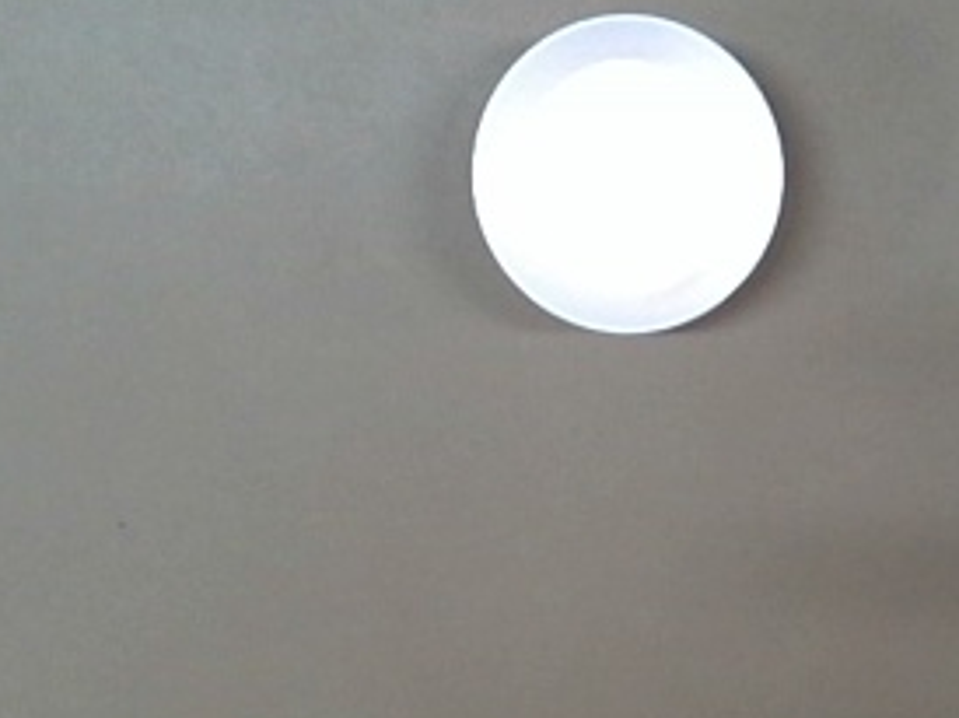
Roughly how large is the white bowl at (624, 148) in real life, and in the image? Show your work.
Physical span ≈ 12.3 cm
Edge pixels: (628, 15), (628, 330)
Span in pixels = 330 - 15 = 315 px
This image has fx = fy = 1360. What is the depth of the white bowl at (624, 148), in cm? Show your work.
Depth = focal length × physical span / span in pixels = 1360 × 12.3 / 315 = 53.1 cm
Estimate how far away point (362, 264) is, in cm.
57.7
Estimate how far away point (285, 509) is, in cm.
60.1
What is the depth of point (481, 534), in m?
0.601
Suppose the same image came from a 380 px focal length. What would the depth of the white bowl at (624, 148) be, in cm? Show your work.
Depth = focal length × physical span / span in pixels = 380 × 12.3 / 315 = 14.8 cm
